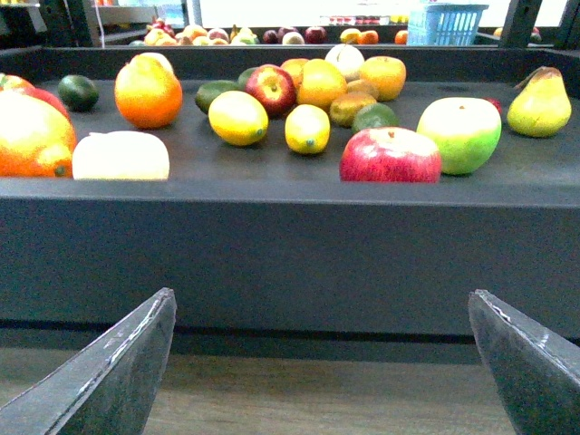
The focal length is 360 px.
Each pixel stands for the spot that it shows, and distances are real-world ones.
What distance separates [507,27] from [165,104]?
0.79m

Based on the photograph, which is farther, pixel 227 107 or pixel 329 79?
pixel 329 79

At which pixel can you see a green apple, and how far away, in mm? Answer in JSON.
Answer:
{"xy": [459, 135], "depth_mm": 349}

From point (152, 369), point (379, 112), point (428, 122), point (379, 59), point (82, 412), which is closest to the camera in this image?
point (82, 412)

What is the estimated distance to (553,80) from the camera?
0.48 meters

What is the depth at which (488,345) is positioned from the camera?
9.1 cm

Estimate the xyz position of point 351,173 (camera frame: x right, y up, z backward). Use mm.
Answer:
(50, 40, -296)

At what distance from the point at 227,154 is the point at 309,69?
21.8 cm

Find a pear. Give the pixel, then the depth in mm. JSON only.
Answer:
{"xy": [543, 103], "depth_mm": 474}

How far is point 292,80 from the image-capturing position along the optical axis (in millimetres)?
550

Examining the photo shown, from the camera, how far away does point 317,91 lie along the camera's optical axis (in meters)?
0.55

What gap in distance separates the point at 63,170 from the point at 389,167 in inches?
10.61

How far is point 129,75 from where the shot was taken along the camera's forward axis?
0.49 meters

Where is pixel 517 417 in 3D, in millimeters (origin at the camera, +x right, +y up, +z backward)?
(52, -45, -82)

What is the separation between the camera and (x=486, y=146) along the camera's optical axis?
13.97 inches

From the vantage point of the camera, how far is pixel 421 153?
0.28 metres

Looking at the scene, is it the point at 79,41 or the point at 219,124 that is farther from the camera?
the point at 79,41

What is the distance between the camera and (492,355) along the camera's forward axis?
9.0 cm

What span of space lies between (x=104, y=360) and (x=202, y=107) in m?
0.53
